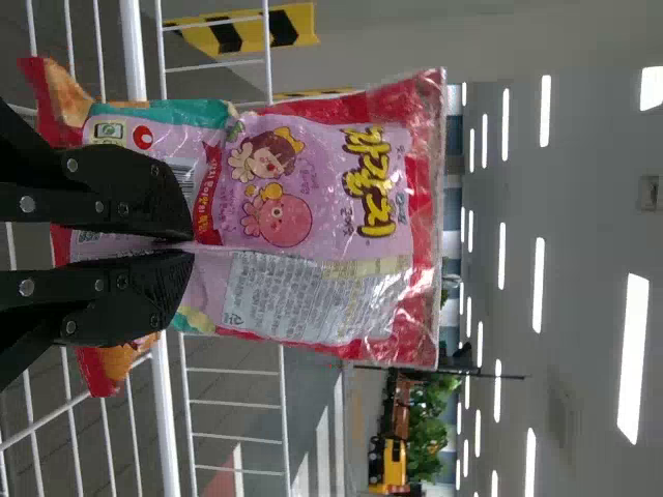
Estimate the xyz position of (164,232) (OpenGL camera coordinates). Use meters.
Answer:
(-0.066, 0.005, -0.160)

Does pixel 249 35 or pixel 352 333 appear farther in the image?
pixel 249 35

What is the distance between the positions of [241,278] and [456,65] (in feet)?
5.57

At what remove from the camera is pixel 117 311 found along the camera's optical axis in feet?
0.45

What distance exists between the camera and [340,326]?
225 mm

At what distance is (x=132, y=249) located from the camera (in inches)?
7.23

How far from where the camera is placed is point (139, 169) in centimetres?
14.3

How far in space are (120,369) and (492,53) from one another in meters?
1.65

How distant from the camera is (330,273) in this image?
0.20 m

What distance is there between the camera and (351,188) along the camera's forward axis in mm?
208

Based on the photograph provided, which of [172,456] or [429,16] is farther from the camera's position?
[429,16]

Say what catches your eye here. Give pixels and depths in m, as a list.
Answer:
- snack bag [332, 281]: 0.207 m

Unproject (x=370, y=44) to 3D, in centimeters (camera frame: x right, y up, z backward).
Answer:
(13.5, 68.5, -138.1)

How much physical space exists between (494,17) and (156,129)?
4.238ft

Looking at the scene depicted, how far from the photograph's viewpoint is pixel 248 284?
20.2 cm

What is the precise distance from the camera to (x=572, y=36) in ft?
4.42

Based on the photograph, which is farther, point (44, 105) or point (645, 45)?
point (645, 45)

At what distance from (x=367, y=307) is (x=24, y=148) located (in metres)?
0.17
